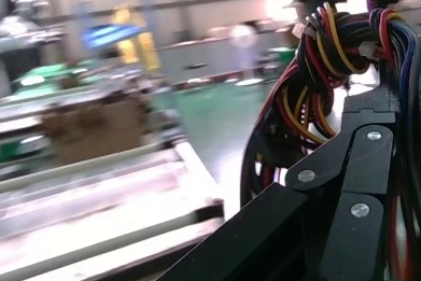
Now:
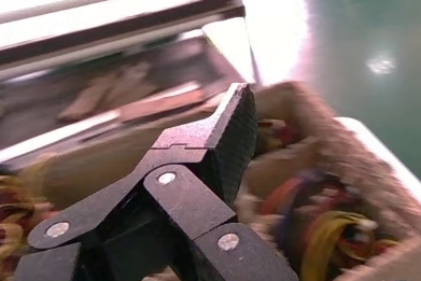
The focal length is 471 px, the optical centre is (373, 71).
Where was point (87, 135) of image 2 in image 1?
out of view
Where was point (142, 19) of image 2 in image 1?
[116, 276]
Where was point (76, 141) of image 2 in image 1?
out of view
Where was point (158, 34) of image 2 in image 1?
out of view
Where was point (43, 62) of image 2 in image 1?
out of view
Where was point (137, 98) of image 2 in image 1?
out of view
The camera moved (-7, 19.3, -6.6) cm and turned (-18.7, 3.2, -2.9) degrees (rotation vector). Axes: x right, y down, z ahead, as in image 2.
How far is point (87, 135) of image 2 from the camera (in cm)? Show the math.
In image 1: out of view, so can't triangulate
Depth by eye ~ 132.6 cm
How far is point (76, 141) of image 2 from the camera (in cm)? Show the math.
In image 1: out of view, so can't triangulate
Depth by eye ~ 130.2 cm
